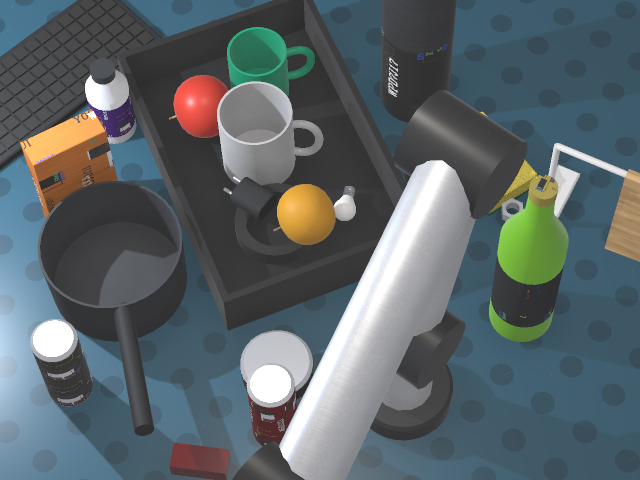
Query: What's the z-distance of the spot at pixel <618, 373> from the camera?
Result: The depth is 6.7 ft.
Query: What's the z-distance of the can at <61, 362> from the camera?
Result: The depth is 6.3 ft.
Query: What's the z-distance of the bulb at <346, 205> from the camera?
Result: The depth is 6.9 ft.
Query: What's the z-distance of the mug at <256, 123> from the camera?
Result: The depth is 7.2 ft.
